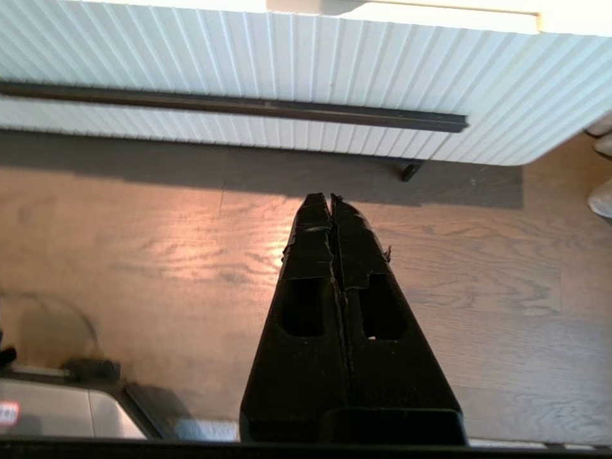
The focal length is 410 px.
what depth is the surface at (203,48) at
roughly 16.5 inches
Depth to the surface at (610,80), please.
roughly 16.7 inches
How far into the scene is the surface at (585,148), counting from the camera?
roughly 31.6 inches
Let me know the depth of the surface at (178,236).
roughly 29.6 inches
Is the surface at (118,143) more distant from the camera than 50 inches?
nope
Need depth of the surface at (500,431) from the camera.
roughly 27.6 inches
